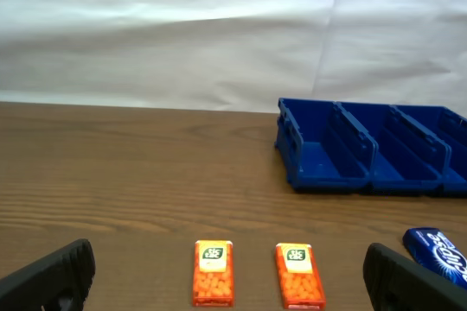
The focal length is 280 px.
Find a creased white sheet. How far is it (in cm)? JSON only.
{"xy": [199, 54], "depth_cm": 53.1}
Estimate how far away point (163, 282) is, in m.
0.265
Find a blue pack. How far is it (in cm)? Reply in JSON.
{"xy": [431, 249], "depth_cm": 28.2}
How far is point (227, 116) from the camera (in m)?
0.590
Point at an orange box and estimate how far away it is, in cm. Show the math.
Position in the image: (213, 279)
Edges: (194, 273), (233, 273)
Span in the image = 233 − 194 = 39 px
Real span ≈ 3.7 cm
Depth = focal length × real span / span in the image = 280 × 3.7 / 39 = 26.6 cm
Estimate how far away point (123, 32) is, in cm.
50.7
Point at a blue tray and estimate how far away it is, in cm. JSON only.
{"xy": [355, 146], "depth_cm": 38.7}
